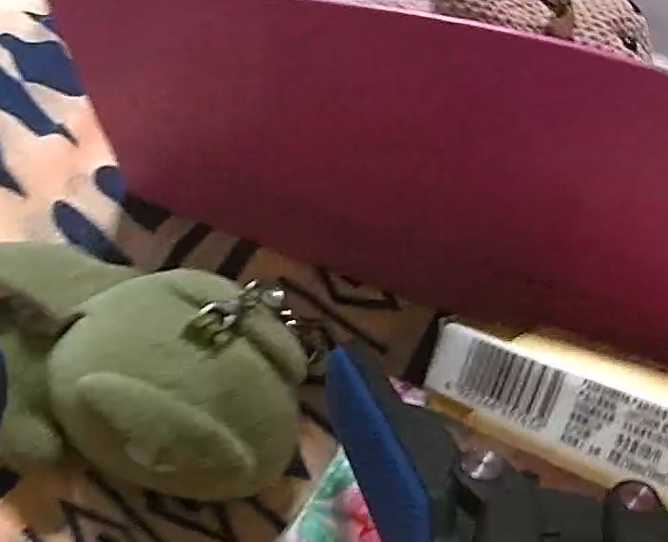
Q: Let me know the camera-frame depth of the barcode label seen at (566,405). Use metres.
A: about 0.117m
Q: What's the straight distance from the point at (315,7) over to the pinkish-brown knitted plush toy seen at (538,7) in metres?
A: about 0.135m
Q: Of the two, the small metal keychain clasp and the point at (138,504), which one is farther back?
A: the point at (138,504)
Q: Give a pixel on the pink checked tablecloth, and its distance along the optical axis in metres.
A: pink checked tablecloth not found
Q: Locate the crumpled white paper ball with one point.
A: no crumpled white paper ball in view
